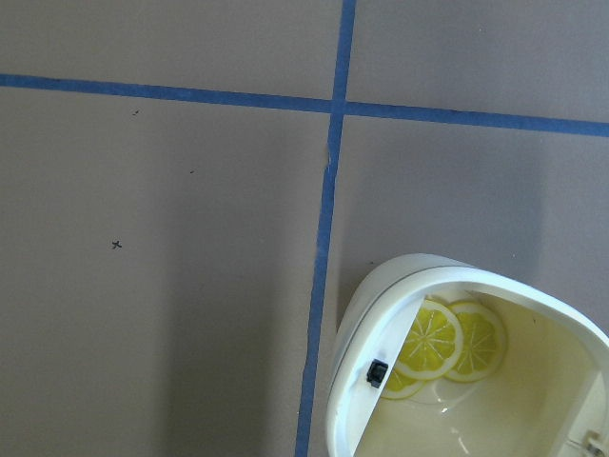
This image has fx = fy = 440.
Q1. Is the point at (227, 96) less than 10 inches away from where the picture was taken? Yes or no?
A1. no

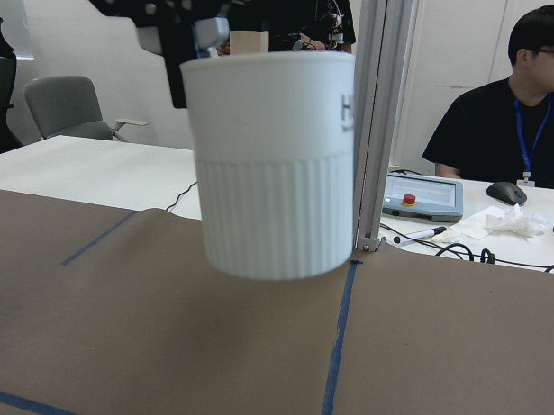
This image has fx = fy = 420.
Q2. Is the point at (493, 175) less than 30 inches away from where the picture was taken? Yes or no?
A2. no

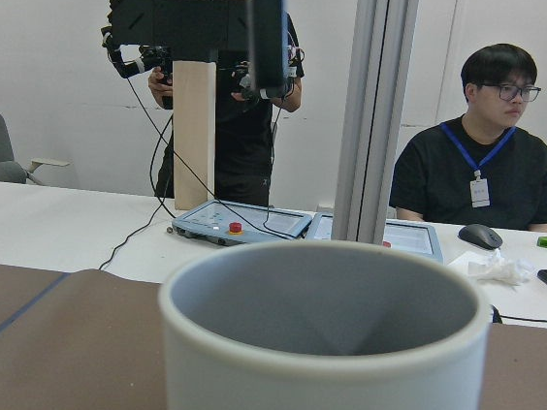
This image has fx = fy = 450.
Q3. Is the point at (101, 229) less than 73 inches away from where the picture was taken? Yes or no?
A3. yes

